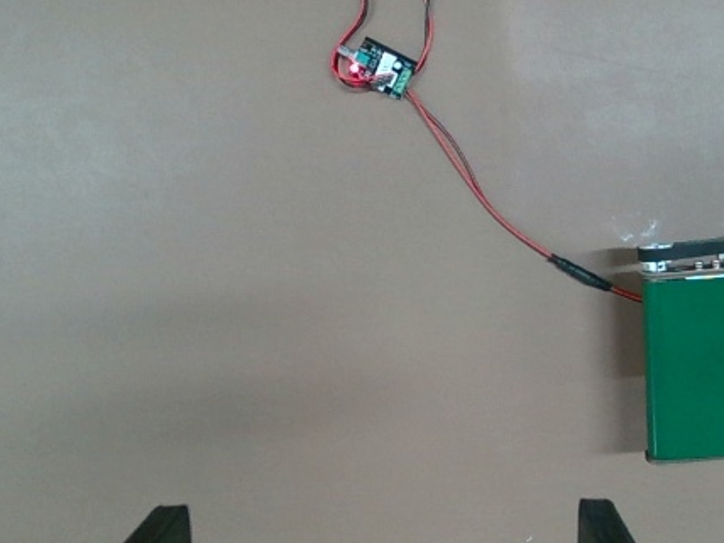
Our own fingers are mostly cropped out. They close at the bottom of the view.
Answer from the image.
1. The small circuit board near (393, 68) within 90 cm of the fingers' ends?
Yes.
